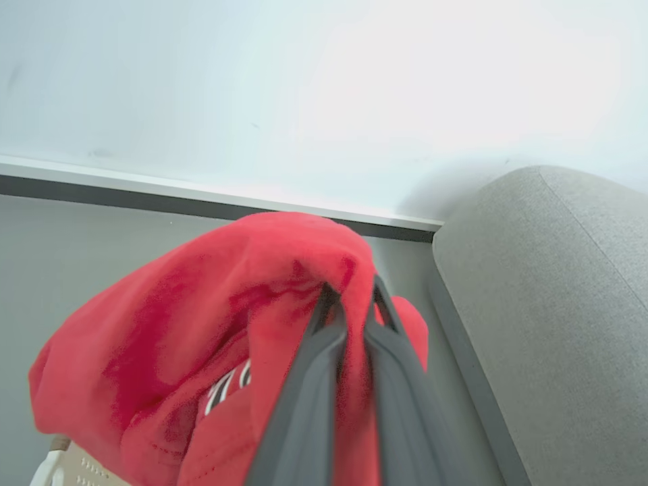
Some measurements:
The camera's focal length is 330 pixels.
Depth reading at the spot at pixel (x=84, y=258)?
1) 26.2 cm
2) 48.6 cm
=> 2
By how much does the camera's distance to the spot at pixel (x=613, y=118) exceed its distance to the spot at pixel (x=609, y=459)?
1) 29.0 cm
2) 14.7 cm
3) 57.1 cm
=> 1
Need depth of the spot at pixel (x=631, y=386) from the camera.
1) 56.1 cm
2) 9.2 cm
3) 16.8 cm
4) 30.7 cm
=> 4
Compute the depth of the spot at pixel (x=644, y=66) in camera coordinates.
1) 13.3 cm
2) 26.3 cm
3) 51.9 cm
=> 3
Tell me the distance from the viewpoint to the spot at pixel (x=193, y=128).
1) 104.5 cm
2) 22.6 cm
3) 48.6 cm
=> 3
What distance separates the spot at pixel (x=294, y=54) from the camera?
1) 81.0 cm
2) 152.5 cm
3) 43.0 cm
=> 3
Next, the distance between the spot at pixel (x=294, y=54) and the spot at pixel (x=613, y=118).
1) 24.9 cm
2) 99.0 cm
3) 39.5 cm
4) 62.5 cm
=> 4
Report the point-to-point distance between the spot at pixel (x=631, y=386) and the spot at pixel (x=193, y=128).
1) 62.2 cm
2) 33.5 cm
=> 1
